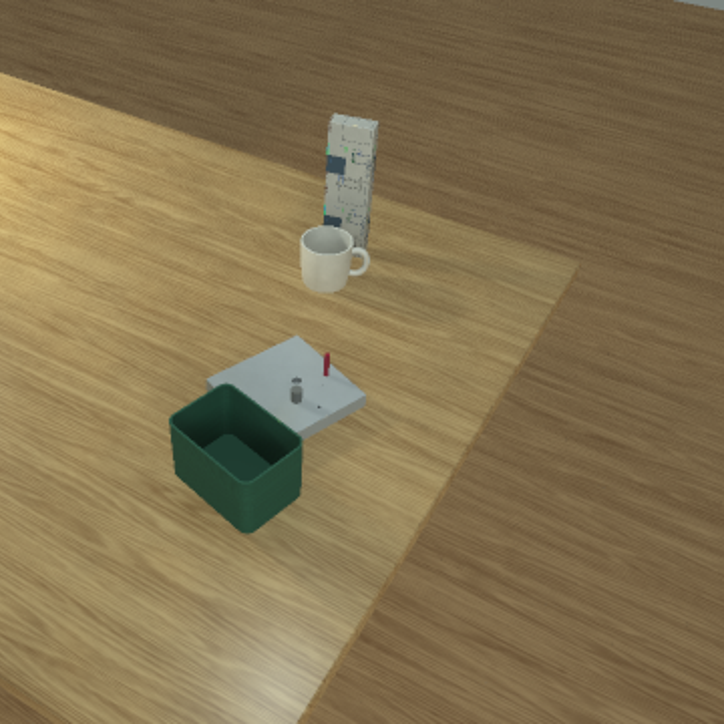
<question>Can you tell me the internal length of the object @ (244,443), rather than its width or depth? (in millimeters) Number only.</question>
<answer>137</answer>
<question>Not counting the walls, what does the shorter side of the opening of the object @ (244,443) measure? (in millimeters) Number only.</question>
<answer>93</answer>
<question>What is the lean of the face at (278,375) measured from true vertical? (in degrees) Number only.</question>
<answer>90</answer>
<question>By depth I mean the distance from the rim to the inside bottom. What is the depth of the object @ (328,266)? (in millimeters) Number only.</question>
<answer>72</answer>
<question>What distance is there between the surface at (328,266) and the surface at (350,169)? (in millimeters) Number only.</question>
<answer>156</answer>
